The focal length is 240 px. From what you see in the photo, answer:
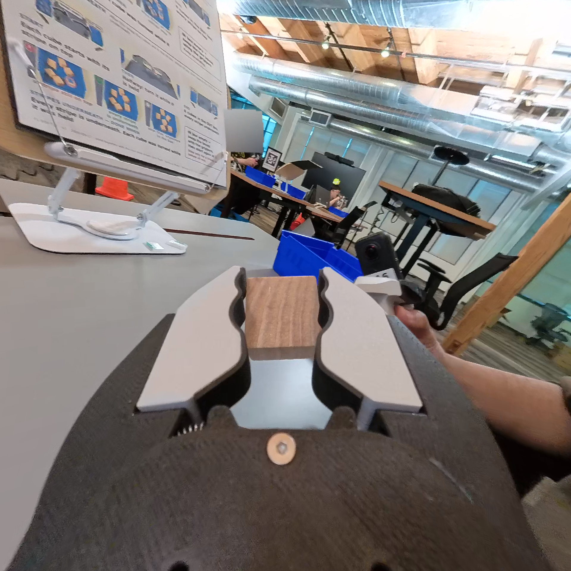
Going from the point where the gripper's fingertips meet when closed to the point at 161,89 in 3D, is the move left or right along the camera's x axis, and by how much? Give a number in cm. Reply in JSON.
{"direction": "left", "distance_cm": 17.8}

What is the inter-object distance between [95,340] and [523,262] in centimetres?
307.2

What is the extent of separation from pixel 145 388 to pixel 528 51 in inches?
181.33

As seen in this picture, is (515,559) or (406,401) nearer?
(515,559)

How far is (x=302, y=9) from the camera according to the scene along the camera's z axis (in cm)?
273.1

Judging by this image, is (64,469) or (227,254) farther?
(227,254)

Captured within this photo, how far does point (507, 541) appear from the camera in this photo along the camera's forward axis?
1.64 inches

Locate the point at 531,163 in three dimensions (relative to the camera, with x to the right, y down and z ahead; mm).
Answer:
(4252, -2112, 4134)

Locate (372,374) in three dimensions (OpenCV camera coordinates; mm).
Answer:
(25, 26, 70)

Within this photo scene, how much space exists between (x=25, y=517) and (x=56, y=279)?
24.4cm

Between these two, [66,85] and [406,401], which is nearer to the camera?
[406,401]

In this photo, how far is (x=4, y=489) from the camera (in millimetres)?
134

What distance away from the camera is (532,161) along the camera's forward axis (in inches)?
162.38

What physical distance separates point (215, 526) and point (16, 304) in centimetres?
32.1

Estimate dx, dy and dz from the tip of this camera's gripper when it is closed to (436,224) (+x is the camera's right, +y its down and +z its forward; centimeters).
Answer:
(132.8, -52.7, 195.7)

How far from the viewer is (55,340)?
0.726ft

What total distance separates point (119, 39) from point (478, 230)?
1903 mm

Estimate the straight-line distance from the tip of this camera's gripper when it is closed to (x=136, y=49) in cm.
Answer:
40.1

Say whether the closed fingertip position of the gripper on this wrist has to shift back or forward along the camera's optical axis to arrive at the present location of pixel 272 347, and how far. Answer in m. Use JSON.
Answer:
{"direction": "back", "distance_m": 0.032}

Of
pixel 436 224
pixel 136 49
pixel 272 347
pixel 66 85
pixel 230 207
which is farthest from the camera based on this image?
pixel 230 207

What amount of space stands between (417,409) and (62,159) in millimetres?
401

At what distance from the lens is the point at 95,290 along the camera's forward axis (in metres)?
0.30

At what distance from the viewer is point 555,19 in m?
1.70

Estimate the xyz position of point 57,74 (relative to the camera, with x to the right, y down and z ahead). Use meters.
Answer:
(-0.245, -0.227, 0.258)

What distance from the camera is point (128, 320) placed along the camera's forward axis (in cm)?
27.8

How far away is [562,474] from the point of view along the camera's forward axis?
0.30m

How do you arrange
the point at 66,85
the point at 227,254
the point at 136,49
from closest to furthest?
the point at 66,85 → the point at 136,49 → the point at 227,254
